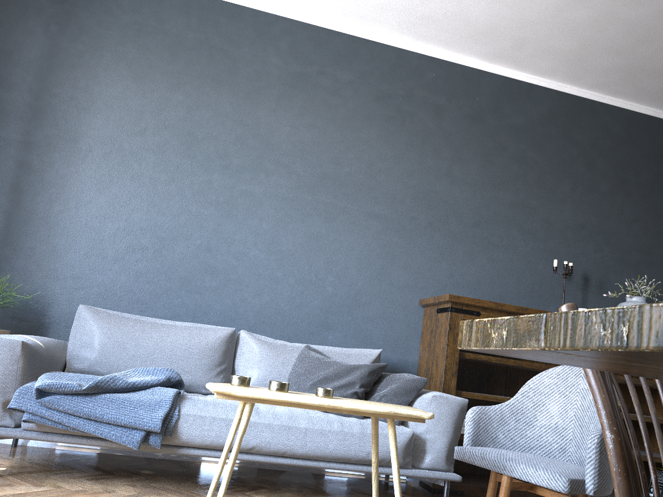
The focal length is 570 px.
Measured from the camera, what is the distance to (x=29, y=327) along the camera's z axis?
3.27 metres

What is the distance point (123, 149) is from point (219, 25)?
106cm

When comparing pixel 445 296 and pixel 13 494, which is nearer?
pixel 13 494

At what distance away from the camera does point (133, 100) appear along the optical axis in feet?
11.8

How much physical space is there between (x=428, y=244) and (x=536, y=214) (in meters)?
0.89

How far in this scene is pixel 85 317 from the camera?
9.98 ft

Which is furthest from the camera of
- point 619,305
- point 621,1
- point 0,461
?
point 619,305

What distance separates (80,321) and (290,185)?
1.52 meters

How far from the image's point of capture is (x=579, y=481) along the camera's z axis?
192 centimetres

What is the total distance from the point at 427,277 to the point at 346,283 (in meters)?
0.57

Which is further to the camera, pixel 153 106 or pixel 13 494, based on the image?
pixel 153 106

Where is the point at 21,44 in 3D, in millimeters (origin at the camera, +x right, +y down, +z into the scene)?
(-1885, -1295, 3494)

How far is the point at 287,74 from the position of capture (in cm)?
388

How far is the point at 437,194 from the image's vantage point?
402 centimetres

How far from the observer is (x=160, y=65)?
145 inches

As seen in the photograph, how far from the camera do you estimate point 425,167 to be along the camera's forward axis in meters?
4.03

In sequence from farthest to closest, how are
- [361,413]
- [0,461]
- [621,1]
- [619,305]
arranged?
[619,305]
[621,1]
[0,461]
[361,413]

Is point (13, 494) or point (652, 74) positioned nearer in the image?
point (13, 494)

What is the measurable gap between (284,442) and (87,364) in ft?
3.78

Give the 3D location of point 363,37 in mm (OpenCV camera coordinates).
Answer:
(226, -1559, 4057)

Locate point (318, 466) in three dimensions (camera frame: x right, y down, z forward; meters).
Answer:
(-0.06, 0.96, 2.63)

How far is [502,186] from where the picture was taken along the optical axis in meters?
4.15

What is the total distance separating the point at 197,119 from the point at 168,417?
1989 mm
